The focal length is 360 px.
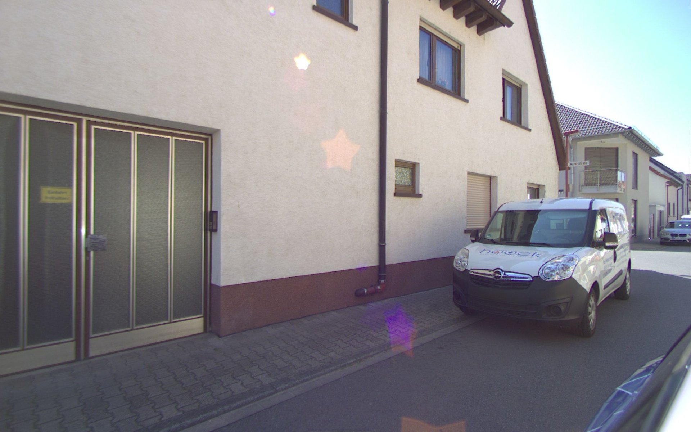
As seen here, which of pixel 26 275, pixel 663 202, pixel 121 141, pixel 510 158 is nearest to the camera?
pixel 26 275

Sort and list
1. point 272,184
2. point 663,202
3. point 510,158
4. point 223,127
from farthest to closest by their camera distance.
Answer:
1. point 663,202
2. point 510,158
3. point 272,184
4. point 223,127

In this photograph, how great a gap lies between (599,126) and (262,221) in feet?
71.4

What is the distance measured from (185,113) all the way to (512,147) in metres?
8.71

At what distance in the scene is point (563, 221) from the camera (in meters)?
6.37

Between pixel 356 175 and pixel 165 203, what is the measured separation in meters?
2.94

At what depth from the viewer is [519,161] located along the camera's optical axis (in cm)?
1017

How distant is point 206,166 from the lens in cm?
444

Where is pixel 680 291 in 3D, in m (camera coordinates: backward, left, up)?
(-7.25, -6.90, -1.55)

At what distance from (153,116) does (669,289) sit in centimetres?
983

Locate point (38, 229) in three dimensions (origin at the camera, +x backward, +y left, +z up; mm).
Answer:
(-3431, 2901, -161)

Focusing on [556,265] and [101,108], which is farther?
[556,265]

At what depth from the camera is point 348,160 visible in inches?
228

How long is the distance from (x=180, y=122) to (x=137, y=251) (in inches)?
58.5

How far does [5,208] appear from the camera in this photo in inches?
129

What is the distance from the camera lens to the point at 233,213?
4.49 meters

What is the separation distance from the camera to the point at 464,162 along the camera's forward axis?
8.20 metres

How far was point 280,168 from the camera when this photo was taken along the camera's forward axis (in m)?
4.96

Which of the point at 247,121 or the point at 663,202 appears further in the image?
the point at 663,202

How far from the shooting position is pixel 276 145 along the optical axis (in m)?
4.92

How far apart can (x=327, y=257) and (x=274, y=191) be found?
133cm

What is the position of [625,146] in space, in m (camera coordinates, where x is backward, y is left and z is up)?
(-20.54, -16.37, 3.63)

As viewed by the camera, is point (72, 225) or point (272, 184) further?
point (272, 184)
